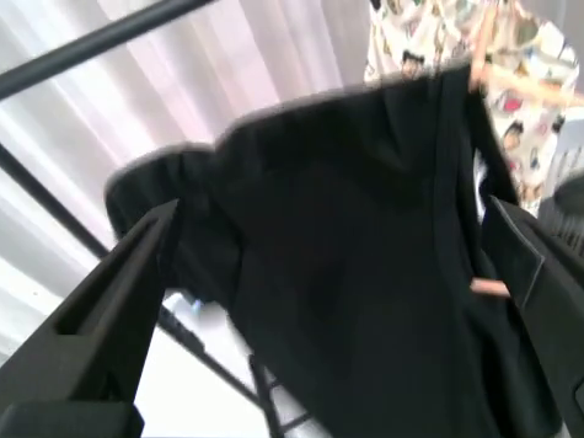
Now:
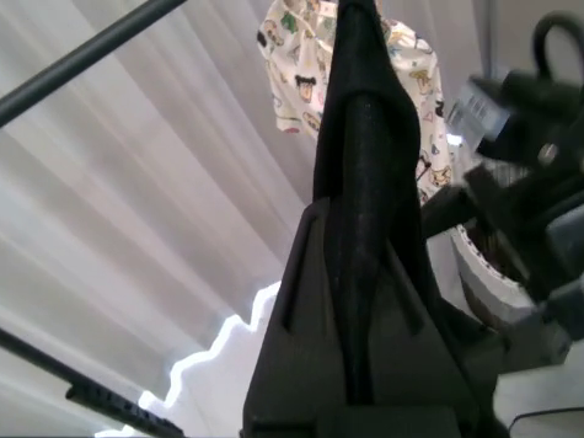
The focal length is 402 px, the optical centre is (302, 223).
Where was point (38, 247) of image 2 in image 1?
[114, 144]
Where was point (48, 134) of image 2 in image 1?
[146, 40]
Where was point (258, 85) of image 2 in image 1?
[360, 36]
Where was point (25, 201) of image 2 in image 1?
[112, 98]
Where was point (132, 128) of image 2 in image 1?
[225, 52]
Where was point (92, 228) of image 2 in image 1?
[165, 139]
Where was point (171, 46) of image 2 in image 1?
out of view
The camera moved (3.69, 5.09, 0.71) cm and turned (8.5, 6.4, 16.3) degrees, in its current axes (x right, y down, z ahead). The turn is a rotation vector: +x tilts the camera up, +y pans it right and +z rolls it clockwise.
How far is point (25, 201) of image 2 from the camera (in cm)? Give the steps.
Match in image 1: (112, 98)
Lens distortion: too large to triangulate
Depth by eye ≈ 104.1 cm
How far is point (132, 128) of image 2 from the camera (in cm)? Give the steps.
Match in image 1: (225, 52)
Lens distortion: small
Corrected for the turn = (225, 52) rotated by (-8.5, -6.4, -16.3) degrees = (146, 147)
Shift in y = 147 - 128 = 19 px
Pixels from centre = 147 - 223 = -76 px
Depth = (focal length · move down - pixels from centre · move ahead) / shift = (402 · 5.09 - (-76) · 0.71) / 19 = (2046.18 - (-53.96)) / 19 = 2100.14 / 19 = 110.5 cm
